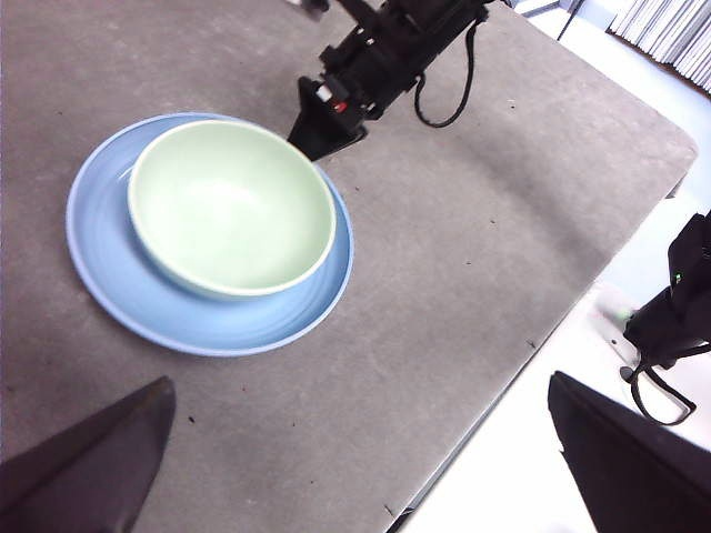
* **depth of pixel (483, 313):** 50.3 cm.
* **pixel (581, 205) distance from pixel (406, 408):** 39.5 cm.
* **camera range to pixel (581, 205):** 65.7 cm.
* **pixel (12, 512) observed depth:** 7.2 cm.
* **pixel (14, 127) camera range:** 48.8 cm.
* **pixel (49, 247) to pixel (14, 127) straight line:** 15.8 cm.
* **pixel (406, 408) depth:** 42.0 cm.
